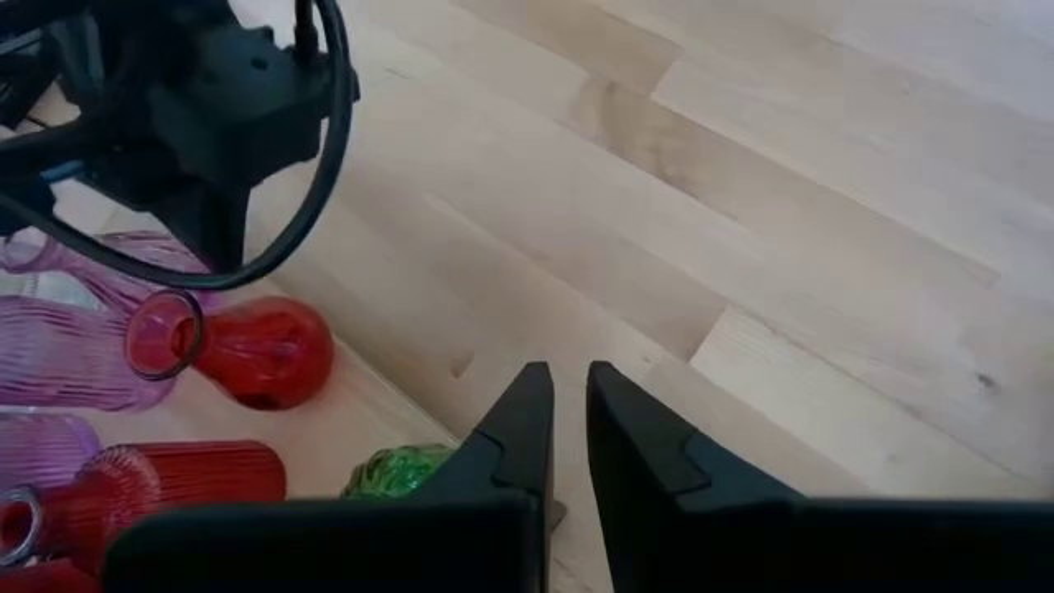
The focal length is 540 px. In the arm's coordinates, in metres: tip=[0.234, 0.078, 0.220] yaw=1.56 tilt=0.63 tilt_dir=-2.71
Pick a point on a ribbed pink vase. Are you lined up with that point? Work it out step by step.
Ribbed pink vase: pixel (63, 368)
Spot straight below the gripper: (652, 398)
Gap right in the image ≈ -0.324 m
Gap up in the image ≈ 0.014 m
Image right, in the arm's axes = (cos(yaw), sin(yaw)) = (cos(1.56), sin(1.56)) = (0.011, 1.000)
Image up, in the arm's axes = (-sin(yaw), cos(yaw)) = (-1.000, 0.011)
Move = gap right × image right + gap up × image up = -0.324 × (0.011, 1.000) + 0.014 × (-1.000, 0.011) = (-0.018, -0.324) m
Goal = tip + move = (0.234, 0.078) + (-0.018, -0.324) = (0.216, -0.246) m
Distance to move = √((-0.018)² + (-0.324)²) = 0.324 m
Lined up (within 0.02 m)? 0.324 ≥ 0.02, so no
